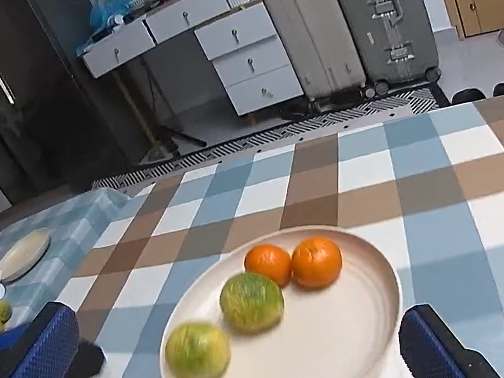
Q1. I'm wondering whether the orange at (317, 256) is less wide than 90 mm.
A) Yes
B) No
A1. A) Yes

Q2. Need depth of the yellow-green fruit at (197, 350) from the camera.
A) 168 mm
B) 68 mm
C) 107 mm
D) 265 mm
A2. D) 265 mm

